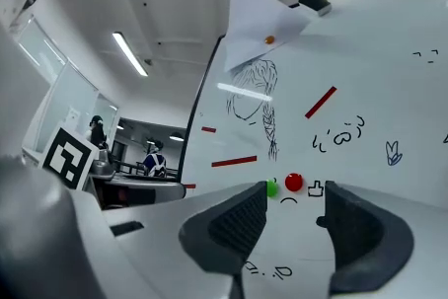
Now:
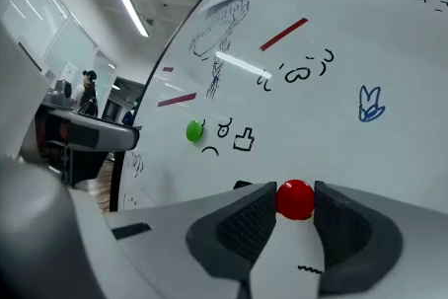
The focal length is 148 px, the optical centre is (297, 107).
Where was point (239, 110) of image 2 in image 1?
[304, 167]
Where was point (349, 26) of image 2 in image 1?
[369, 92]
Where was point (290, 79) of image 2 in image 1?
[338, 142]
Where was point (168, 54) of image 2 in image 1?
[201, 113]
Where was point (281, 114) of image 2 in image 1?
[339, 168]
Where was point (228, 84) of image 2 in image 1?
[286, 147]
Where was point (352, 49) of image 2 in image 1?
[375, 114]
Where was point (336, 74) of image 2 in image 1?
[369, 136]
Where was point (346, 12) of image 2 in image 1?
[364, 78]
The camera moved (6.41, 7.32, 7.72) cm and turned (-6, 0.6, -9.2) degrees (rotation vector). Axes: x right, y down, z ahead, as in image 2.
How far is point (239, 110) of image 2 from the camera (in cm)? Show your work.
Match in image 1: (304, 167)
Lens distortion: small
With the camera's turn undone = (304, 167) rotated by (6, -0.6, 9.2) degrees = (294, 150)
Disparity in x = 294 - 239 = 55 px
Pixels from centre = 294 - 297 = -3 px
Depth = (focal length * move right - pixels from centre * move ahead) / disparity = (148 * 6.41 - (-3) * 7.72) / 55 = (948.68 - (-23.16)) / 55 = 971.84 / 55 = 17.7 cm
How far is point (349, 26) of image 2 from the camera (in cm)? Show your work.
Match in image 1: (369, 92)
Lens distortion: too large to triangulate
Depth: about 17.4 cm
